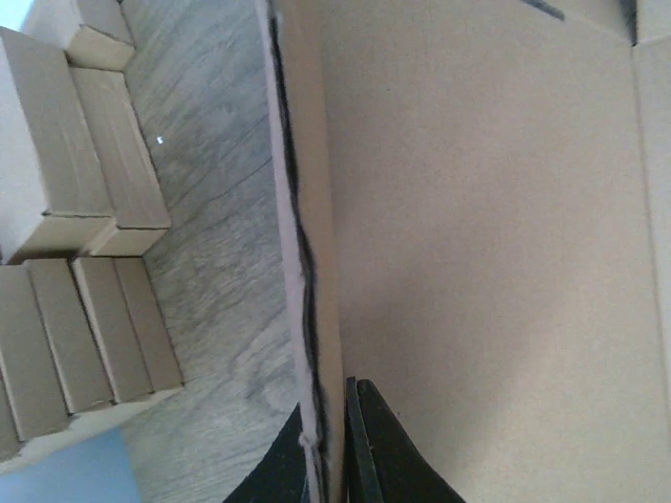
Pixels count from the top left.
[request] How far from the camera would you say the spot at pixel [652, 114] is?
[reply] 19.3 cm
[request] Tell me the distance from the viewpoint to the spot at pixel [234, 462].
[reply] 35.1 cm
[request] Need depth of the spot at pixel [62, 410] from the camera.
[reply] 29.7 cm
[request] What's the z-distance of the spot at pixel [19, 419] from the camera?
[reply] 27.6 cm
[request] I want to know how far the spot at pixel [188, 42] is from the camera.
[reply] 37.1 cm
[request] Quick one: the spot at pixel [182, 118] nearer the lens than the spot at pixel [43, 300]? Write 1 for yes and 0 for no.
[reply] 0
